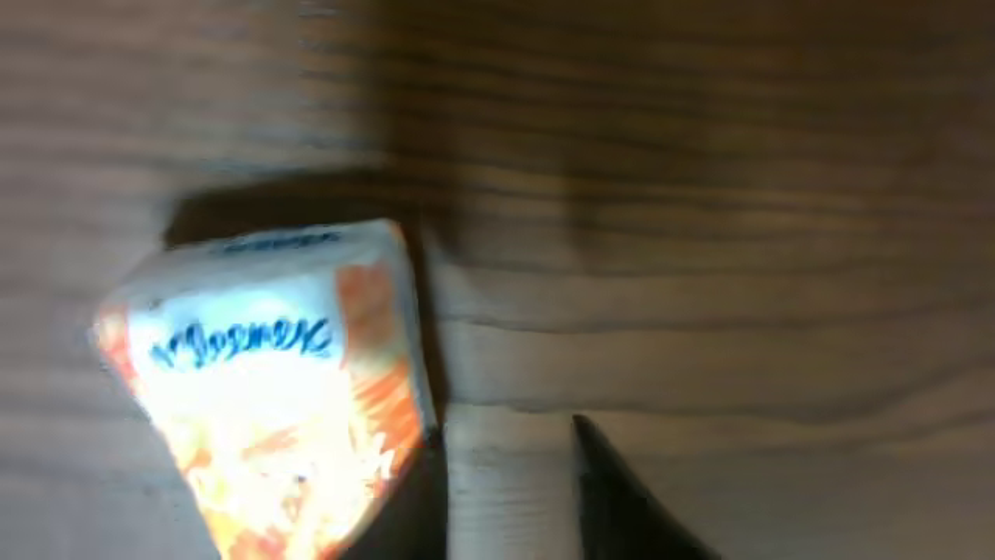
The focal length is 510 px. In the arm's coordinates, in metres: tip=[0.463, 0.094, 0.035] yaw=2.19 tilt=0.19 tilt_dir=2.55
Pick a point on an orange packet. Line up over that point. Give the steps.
Orange packet: at (257, 343)
Spot straight below the gripper: (465, 354)
Gap right in the image: about -0.042 m
Gap up in the image: about 0.022 m
Image right, in the arm's axes = (cos(yaw), sin(yaw)) = (cos(2.19), sin(2.19)) = (-0.580, 0.814)
Image up, in the arm's axes = (-sin(yaw), cos(yaw)) = (-0.814, -0.580)
Move = gap right * image right + gap up * image up = -0.042 * (-0.580, 0.814) + 0.022 * (-0.814, -0.580) = (0.006, -0.047) m
New position = tip + move = (0.463, 0.094) + (0.006, -0.047) = (0.469, 0.047) m
Distance to move = sqrt(0.006^2 + (-0.047)^2) = 0.047 m
Lined up already (within 0.02 m)? 0.047 >= 0.02, so no
